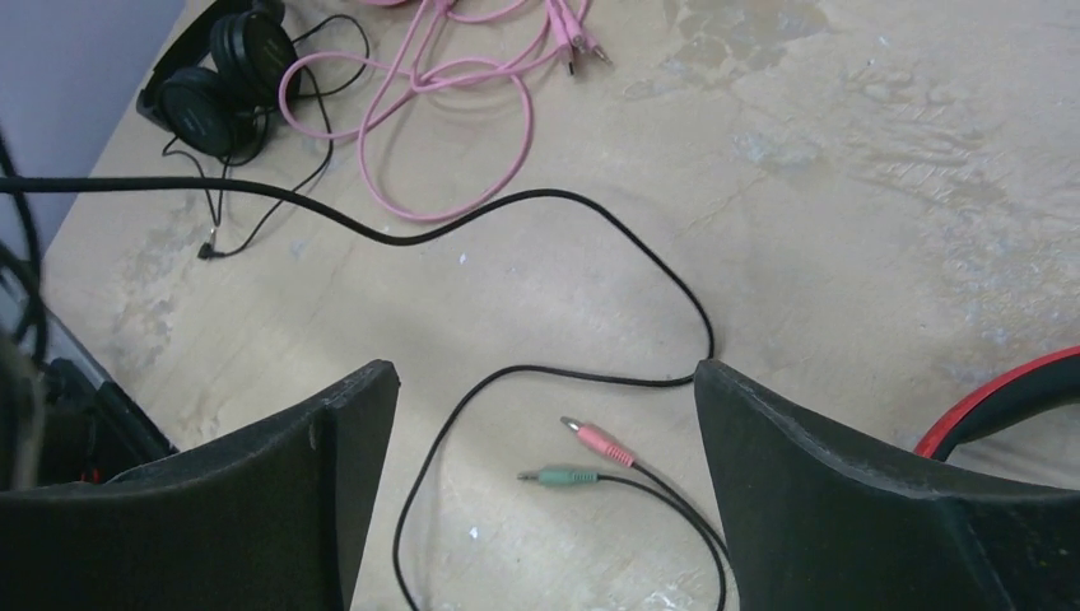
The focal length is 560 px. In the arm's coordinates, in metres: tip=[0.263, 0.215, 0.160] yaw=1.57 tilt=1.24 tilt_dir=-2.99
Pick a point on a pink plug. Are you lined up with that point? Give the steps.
Pink plug: at (594, 438)
Spot straight below the gripper: (670, 426)
Gap right in the picture ≈ -0.039 m
Gap up in the picture ≈ -0.005 m
Picture right, in the arm's axes = (cos(yaw), sin(yaw)) = (cos(1.57), sin(1.57)) = (0.001, 1.000)
Picture up, in the arm's axes = (-sin(yaw), cos(yaw)) = (-1.000, 0.001)
Move = gap right × picture right + gap up × picture up = -0.039 × (0.001, 1.000) + (-0.005) × (-1.000, 0.001) = (0.005, -0.039) m
Goal = tip + move = (0.263, 0.215) + (0.005, -0.039) = (0.268, 0.176) m
Length of the move = √(0.005² + (-0.039)²) = 0.039 m
Lined up (within 0.02 m)? 0.039 ≥ 0.02, so no
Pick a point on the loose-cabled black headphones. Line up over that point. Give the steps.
Loose-cabled black headphones: at (196, 101)
Spot straight below the gripper: (670, 426)
Gap right in the picture ≈ -0.335 m
Gap up in the picture ≈ 0.259 m
Picture right, in the arm's axes = (cos(yaw), sin(yaw)) = (cos(1.57), sin(1.57)) = (0.001, 1.000)
Picture up, in the arm's axes = (-sin(yaw), cos(yaw)) = (-1.000, 0.001)
Move = gap right × picture right + gap up × picture up = -0.335 × (0.001, 1.000) + 0.259 × (-1.000, 0.001) = (-0.259, -0.335) m
Goal = tip + move = (0.263, 0.215) + (-0.259, -0.335) = (0.004, -0.120) m
Length of the move = √((-0.259)² + (-0.335)²) = 0.423 m
Lined up before the move (within 0.02 m)? 0.423 ≥ 0.02, so no
